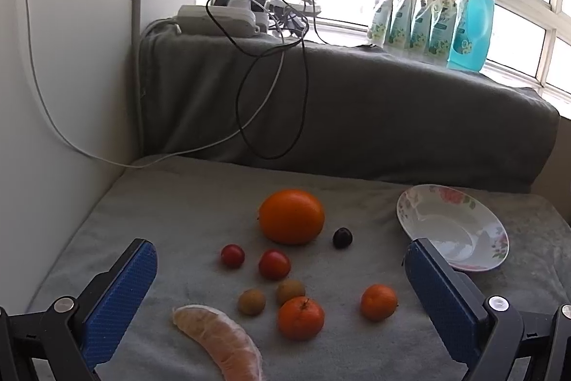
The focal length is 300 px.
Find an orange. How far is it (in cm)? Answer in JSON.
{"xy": [291, 216], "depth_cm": 32.1}
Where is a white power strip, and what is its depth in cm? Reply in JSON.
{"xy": [239, 23], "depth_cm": 41.9}
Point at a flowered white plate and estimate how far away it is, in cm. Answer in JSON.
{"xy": [462, 229], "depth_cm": 37.5}
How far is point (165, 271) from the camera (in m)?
0.277
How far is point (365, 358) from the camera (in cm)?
21.1
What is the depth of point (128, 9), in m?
0.366
